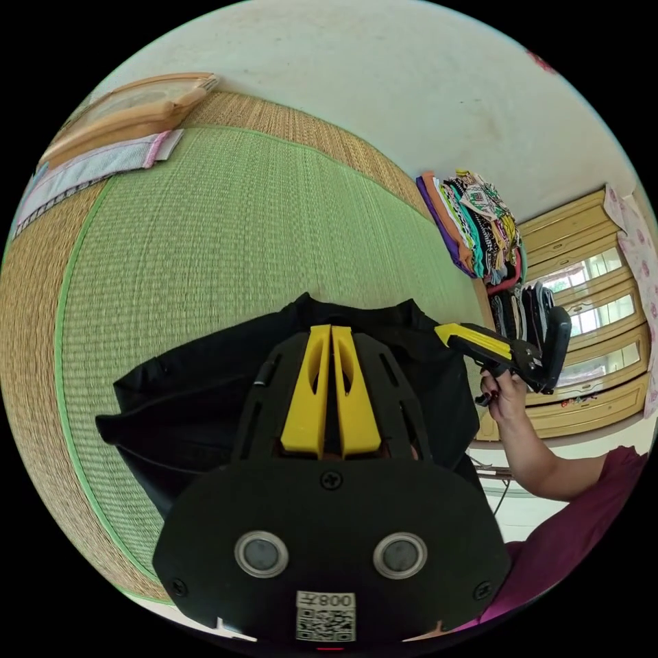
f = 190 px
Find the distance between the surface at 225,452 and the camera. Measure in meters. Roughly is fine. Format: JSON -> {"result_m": 0.17}
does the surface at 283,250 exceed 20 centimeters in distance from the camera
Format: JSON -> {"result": true}
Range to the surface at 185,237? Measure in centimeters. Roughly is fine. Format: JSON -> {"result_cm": 21}
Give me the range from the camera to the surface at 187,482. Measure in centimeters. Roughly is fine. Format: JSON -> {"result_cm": 13}
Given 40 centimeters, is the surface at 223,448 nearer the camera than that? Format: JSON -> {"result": true}
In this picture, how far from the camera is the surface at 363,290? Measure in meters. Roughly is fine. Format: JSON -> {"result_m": 0.39}
